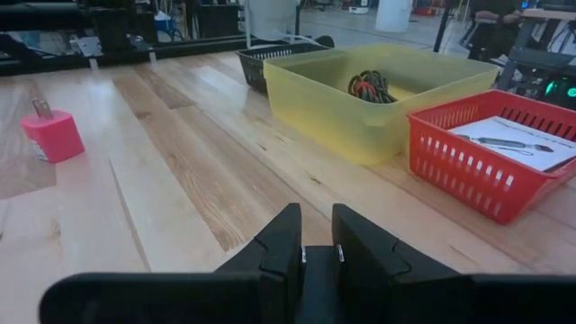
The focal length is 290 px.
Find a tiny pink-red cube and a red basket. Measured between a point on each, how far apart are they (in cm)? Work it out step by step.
Tiny pink-red cube: at (52, 135), depth: about 26.7 cm
Red basket: at (468, 171), depth: about 22.5 cm
Gap in the image plane: about 35.7 cm
Depth gap = 26.7 - 22.5 = 4.2 cm
Distance = sqrt(gap in the image plane^2 + depth gap^2) = sqrt(35.7^2 + 4.2^2) = 35.9 cm
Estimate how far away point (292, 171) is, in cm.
27.8
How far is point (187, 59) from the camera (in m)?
0.630
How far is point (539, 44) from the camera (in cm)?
248.4
